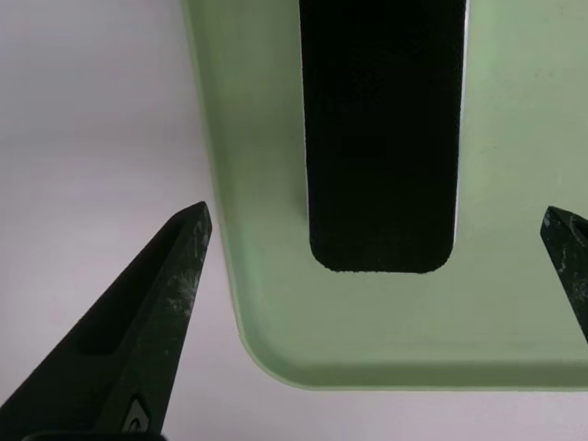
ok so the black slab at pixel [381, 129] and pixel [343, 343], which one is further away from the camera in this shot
Pixel [343, 343]

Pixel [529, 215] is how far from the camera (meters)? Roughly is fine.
0.18 meters

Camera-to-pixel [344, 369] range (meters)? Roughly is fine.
0.22 meters

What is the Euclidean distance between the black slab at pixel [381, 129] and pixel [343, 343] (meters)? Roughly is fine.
0.11 meters

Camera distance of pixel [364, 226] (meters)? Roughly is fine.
0.17 meters

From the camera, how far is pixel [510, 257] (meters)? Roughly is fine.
0.19 meters

